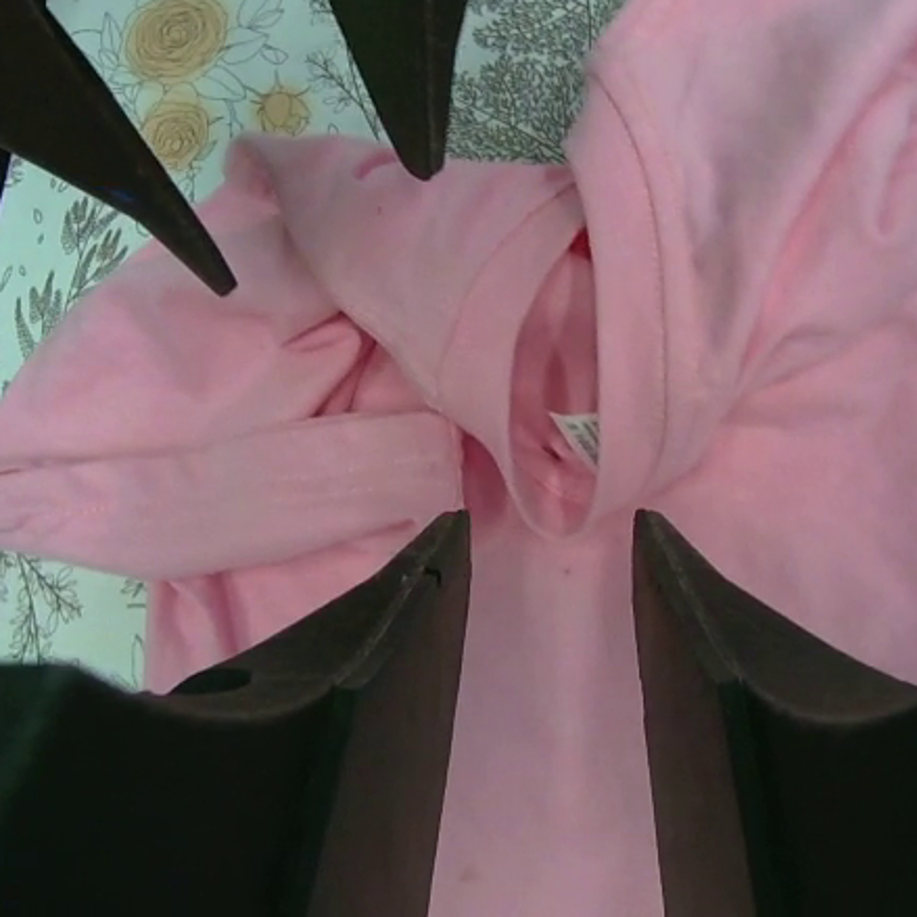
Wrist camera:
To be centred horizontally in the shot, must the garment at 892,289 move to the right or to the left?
left
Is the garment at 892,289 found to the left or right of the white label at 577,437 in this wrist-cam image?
right
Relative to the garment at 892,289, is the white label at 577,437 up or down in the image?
down
